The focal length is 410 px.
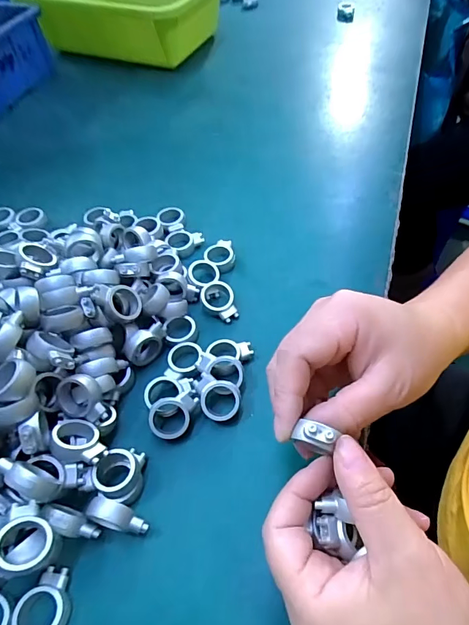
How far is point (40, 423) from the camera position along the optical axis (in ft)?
0.778

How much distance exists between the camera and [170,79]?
0.592 meters

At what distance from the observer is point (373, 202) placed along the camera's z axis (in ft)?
1.293

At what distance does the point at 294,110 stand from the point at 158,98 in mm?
177

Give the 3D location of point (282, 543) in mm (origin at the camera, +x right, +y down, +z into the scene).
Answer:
(22, 102, 169)

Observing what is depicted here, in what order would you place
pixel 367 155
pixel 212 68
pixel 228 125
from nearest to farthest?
pixel 367 155 → pixel 228 125 → pixel 212 68

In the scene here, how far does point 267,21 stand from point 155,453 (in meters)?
0.686

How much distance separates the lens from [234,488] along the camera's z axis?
0.793ft

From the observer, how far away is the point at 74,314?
0.278 metres

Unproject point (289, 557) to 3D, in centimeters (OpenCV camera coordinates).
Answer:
(2.4, 10.6, 16.5)

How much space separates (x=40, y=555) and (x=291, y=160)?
414mm

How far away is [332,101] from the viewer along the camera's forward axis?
1.690ft

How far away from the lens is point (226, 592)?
0.682ft

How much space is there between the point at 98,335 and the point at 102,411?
5.2 centimetres

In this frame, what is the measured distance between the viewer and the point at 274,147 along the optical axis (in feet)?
1.547

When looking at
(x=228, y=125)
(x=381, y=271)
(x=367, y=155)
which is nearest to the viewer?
(x=381, y=271)

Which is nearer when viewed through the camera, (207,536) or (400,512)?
(400,512)

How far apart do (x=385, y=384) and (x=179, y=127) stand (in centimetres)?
43.4

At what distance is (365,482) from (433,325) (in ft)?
0.314

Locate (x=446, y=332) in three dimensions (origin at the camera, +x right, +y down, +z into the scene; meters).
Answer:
(0.120, 0.012, 0.217)

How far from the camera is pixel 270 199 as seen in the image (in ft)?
1.366

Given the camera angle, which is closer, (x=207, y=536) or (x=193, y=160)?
(x=207, y=536)
